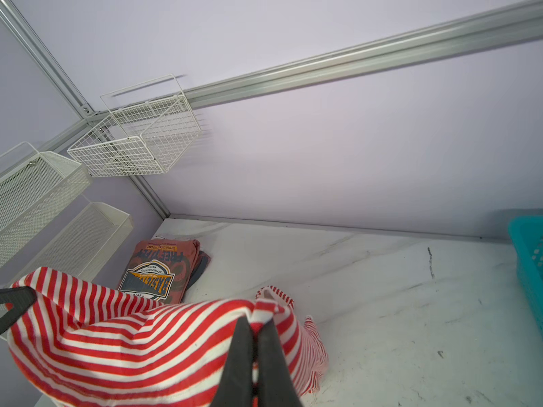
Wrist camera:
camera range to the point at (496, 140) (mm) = 394
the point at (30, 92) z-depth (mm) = 513
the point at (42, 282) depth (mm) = 210
